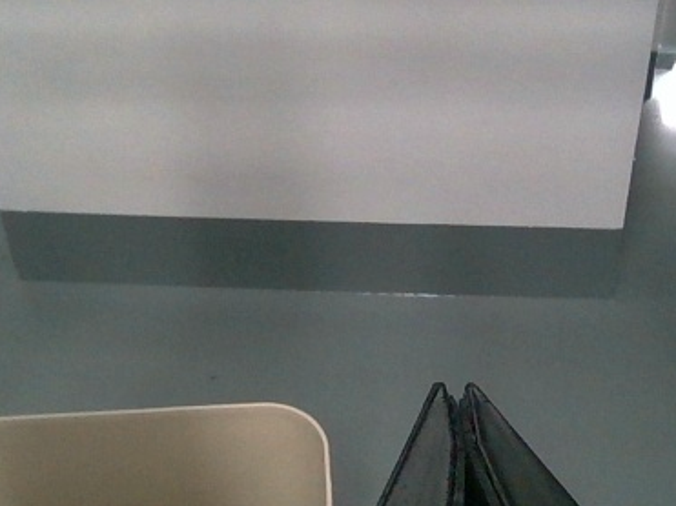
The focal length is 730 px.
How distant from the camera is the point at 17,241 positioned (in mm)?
1072

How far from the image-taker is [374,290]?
1.034 metres

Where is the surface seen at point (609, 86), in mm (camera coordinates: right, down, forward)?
(317, -195, 828)

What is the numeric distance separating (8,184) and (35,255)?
0.117 meters

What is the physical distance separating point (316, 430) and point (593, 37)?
56.0 centimetres

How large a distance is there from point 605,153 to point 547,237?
137 millimetres

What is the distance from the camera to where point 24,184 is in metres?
1.015

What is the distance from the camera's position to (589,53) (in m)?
0.808

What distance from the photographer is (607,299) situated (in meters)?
0.991

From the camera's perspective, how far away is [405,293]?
1.030 metres

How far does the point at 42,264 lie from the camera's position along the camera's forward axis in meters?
1.089

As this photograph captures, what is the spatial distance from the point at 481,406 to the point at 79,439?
19.42 inches

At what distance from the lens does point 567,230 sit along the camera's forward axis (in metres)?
0.943

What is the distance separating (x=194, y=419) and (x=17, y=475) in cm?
13.7

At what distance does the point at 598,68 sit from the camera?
2.679 ft

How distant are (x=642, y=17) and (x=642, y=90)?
8.7 cm

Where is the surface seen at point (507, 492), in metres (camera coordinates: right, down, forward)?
(0.018, 0.025, 0.076)

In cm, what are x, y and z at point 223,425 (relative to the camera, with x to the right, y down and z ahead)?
(-8.2, 12.4, 53.2)
